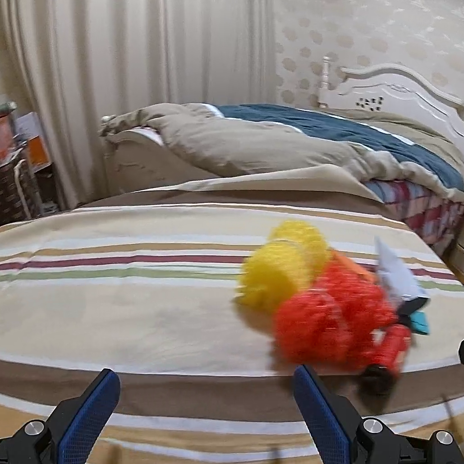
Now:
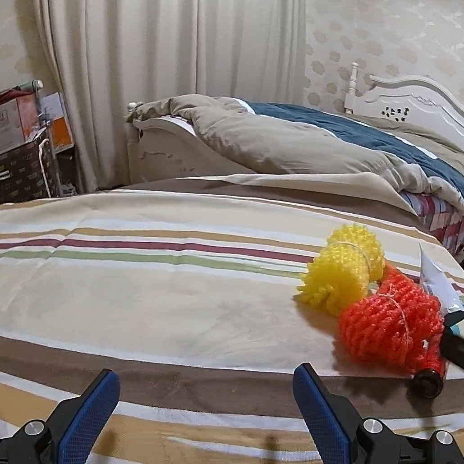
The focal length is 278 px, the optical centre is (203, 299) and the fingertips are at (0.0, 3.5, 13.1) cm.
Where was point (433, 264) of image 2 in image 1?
[390, 251]
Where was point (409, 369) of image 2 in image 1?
[355, 365]
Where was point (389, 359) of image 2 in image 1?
[325, 356]
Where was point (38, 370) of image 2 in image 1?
[1, 383]
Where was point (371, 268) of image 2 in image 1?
[312, 263]
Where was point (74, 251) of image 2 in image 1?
[35, 272]
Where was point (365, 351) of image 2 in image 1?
[297, 349]
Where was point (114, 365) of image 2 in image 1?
[62, 375]
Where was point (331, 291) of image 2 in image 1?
[264, 290]
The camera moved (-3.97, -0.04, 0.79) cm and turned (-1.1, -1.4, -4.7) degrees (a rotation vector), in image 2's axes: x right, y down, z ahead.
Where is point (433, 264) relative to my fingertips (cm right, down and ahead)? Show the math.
Match in image 1: (390, 251)
Lens distortion: too large to triangulate
Depth by eye: about 18.9 cm
Right of the camera: about 21.2 cm
Down from the camera: about -3.2 cm
Offset = (right, down, depth) - fingertips = (21.2, -3.2, 18.9) - (0.0, 3.5, 13.1) = (21.2, -6.7, 5.8) cm
Would the fingertips close on that exact spot? no
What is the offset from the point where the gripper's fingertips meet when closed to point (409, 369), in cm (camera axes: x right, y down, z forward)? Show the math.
Match in image 1: (355, 365)
Lens distortion: too large to triangulate
Depth by eye: about 14.2 cm
Right of the camera: about 13.6 cm
Down from the camera: about 4.6 cm
Offset = (right, down, depth) - fingertips = (13.6, 4.6, 14.2) - (0.0, 3.5, 13.1) = (13.6, 1.1, 1.1) cm
Would the fingertips close on that exact spot? no
